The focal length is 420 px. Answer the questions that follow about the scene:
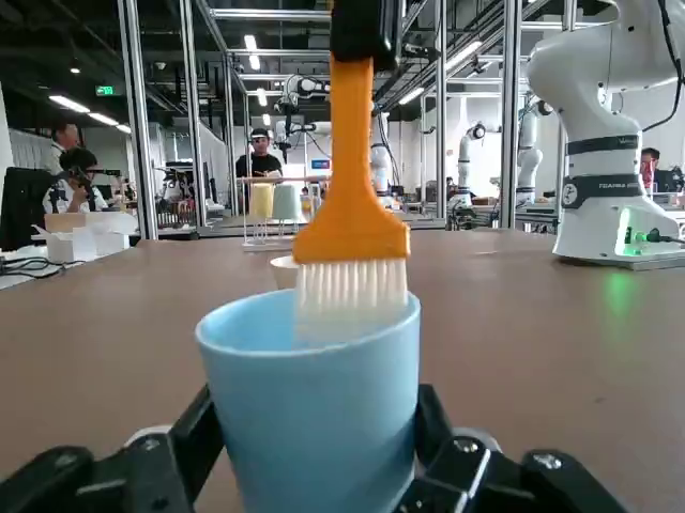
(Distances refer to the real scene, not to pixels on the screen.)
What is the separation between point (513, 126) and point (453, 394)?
130.8 centimetres

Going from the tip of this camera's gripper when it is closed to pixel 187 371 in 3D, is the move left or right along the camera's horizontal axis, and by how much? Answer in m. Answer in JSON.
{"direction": "left", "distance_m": 0.110}

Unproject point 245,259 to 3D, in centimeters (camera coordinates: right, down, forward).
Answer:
(-20.6, -0.7, 86.6)

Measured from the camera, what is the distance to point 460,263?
0.751m

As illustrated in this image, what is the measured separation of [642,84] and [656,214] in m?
0.207

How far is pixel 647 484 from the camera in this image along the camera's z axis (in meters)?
0.179

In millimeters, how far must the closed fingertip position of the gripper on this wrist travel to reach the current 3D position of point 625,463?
152

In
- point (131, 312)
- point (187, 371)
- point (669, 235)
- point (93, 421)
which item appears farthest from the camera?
point (669, 235)

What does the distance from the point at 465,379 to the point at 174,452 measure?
225mm

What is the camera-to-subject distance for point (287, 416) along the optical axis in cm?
10.2

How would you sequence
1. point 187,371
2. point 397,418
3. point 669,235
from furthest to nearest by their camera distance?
point 669,235 > point 187,371 > point 397,418

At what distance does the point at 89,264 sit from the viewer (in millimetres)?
860

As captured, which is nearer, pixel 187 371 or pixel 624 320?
pixel 187 371

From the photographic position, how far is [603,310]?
1.432 ft

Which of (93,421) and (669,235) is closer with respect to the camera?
(93,421)

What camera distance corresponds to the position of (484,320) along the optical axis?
16.46 inches

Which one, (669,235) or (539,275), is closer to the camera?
(539,275)

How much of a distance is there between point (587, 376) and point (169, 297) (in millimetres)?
479

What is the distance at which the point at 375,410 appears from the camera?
108mm

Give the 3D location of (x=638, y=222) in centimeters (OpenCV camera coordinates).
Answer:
(47.6, -6.4, 66.6)

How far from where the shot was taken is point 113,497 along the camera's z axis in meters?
0.092

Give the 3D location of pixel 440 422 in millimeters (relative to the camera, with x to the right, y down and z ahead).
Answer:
(27, 45, 116)

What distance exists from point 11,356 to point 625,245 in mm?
812

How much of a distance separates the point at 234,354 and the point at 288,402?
0.058 feet

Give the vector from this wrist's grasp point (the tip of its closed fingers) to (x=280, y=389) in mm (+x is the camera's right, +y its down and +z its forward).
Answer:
(-7, -20, -56)

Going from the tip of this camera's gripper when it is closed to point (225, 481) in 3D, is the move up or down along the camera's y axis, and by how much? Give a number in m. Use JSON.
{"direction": "down", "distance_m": 0.051}

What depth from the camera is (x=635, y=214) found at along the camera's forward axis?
0.663m
